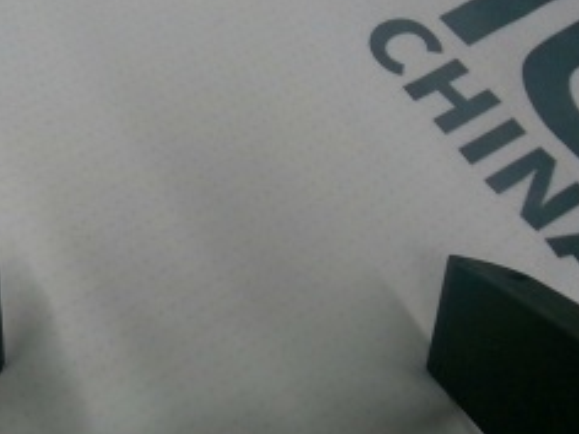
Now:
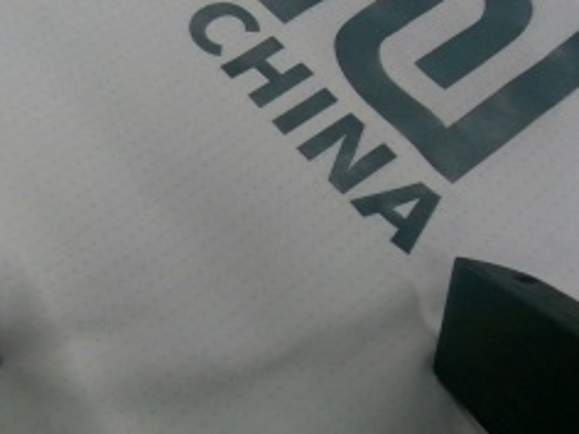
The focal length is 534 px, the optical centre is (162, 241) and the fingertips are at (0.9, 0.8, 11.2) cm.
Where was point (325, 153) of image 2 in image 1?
[514, 187]
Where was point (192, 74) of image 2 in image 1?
[373, 93]
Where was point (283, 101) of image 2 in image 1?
[469, 129]
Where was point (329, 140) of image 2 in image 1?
[519, 175]
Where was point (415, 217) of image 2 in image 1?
out of view
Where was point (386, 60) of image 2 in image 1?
[577, 93]
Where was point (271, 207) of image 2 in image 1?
[461, 240]
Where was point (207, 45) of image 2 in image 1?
[388, 63]
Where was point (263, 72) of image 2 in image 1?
[448, 96]
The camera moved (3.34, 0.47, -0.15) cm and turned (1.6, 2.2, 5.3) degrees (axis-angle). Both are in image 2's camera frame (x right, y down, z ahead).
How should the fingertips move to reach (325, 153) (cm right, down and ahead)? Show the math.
Same point in image 1: (514, 187)
Lens distortion: small
Without the rotation = (514, 187) rotated by (-1.6, -2.2, -5.3) degrees = (479, 173)
Shift in x = 479 - 325 = 154 px
Pixels from centre = 479 - 162 = 317 px
Depth = (focal length * move right - pixels from centre * move ahead) / shift = (534 * 3.34 - 317 * (-0.15)) / 154 = (1783.56 - (-47.55)) / 154 = 1831.11 / 154 = 11.9 cm
Right of the camera = (x - centre x) * depth / focal length = (325 - 162) * 11.9 / 534 = 3.6 cm
Down from the camera = (y - centre y) * depth / focal length = (153 - 241) * 11.9 / 534 = -2.0 cm
From the fingertips = (right, down, depth) - fingertips = (3.6, -2.0, 11.9) - (0.9, 0.8, 11.2) = (2.7, -2.8, 0.7) cm
Is that point where the fingertips would close? no
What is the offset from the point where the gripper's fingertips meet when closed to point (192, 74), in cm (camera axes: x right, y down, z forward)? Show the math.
Same point in image 1: (373, 93)
Lens distortion: small
Without the rotation = (373, 93) rotated by (-1.6, -2.2, -5.3) degrees = (335, 93)
Shift in x = 335 - 192 = 143 px
Pixels from centre = 335 - 162 = 173 px
Depth = (focal length * move right - pixels from centre * move ahead) / shift = (534 * 3.34 - 173 * (-0.15)) / 143 = (1783.56 - (-25.95)) / 143 = 1809.51 / 143 = 12.7 cm
Right of the camera = (x - centre x) * depth / focal length = (192 - 162) * 12.7 / 534 = 0.7 cm
Down from the camera = (y - centre y) * depth / focal length = (74 - 241) * 12.7 / 534 = -4.0 cm
From the fingertips = (right, down, depth) - fingertips = (0.7, -4.0, 12.7) - (0.9, 0.8, 11.2) = (-0.2, -4.8, 1.5) cm
Is that point where the fingertips would close? no
